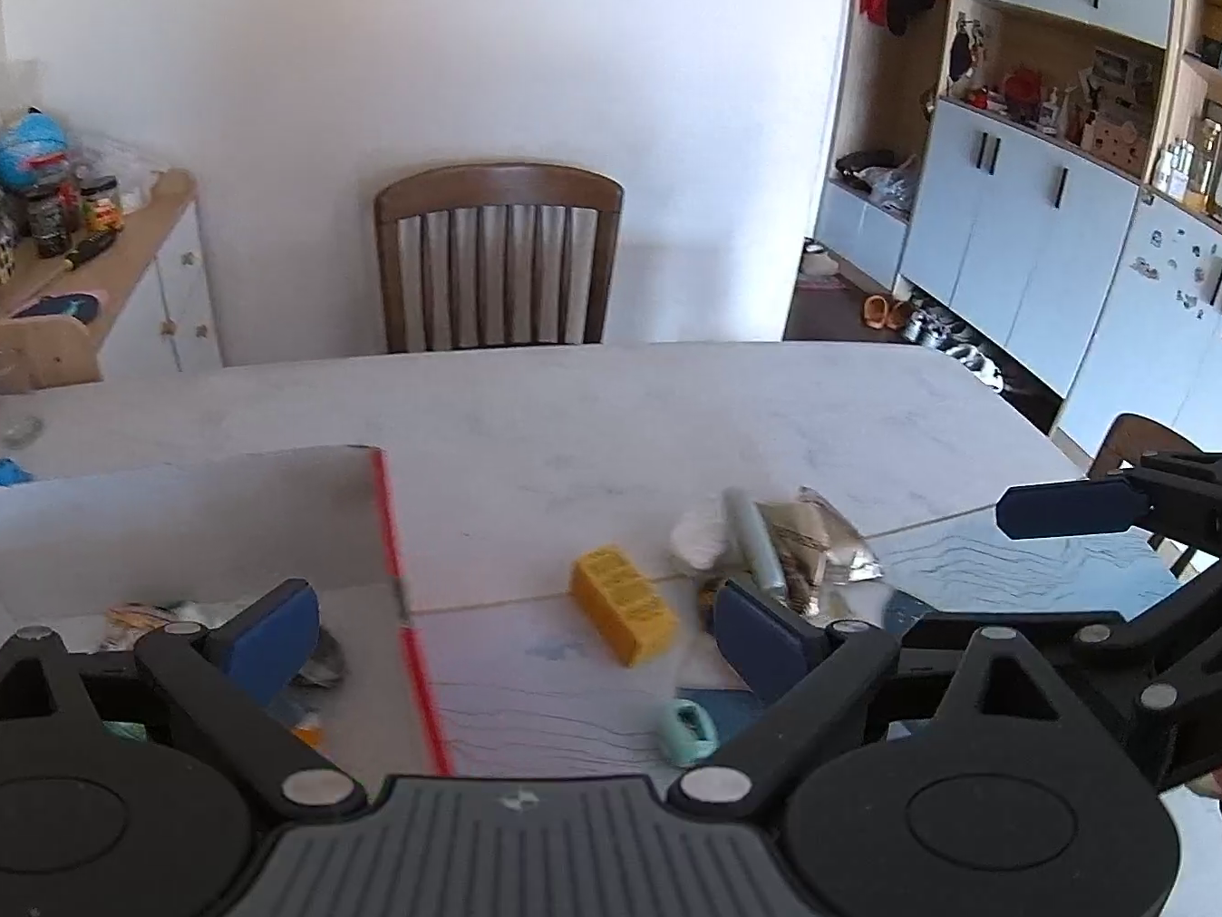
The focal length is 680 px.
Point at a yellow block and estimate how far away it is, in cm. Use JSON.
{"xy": [623, 603], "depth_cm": 37.9}
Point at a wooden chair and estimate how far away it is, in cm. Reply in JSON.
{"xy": [499, 256], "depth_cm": 124.3}
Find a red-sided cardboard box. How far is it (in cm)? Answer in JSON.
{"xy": [163, 511], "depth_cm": 34.8}
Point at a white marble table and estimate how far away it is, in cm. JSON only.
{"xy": [616, 419], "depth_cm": 57.7}
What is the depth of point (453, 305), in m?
1.266
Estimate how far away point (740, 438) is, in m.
0.565
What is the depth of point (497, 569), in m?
0.437
